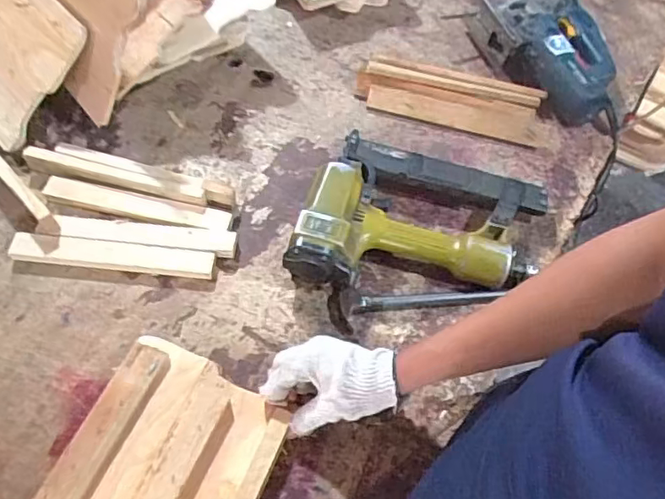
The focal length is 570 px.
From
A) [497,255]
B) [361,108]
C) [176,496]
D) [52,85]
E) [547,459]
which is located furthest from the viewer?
[361,108]

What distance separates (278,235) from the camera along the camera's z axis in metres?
0.710

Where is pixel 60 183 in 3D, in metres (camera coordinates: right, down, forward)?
(-0.335, -0.081, 0.718)

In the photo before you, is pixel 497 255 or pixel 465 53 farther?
pixel 465 53

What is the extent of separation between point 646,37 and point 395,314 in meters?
0.638

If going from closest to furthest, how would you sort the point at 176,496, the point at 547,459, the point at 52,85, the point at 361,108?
the point at 547,459 → the point at 176,496 → the point at 52,85 → the point at 361,108

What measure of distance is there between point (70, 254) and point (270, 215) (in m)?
0.236

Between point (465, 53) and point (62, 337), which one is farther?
point (465, 53)

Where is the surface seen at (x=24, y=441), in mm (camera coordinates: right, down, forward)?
(-302, 189, 574)

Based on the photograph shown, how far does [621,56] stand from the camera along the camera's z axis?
86.2 cm

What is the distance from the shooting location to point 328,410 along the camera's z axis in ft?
1.791

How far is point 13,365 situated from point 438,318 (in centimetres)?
46.0

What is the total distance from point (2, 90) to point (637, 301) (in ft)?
2.541

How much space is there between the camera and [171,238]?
0.686 meters

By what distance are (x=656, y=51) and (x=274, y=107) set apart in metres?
0.610

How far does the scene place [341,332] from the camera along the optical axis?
644mm

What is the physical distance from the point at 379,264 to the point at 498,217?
0.518 ft

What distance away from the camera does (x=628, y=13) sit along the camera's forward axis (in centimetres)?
91.7

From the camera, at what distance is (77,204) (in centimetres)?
71.5

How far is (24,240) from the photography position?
2.200 feet

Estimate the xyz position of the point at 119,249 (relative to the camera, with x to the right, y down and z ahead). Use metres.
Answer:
(-0.247, -0.001, 0.675)

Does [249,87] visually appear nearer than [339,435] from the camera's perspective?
No

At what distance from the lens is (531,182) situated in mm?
761
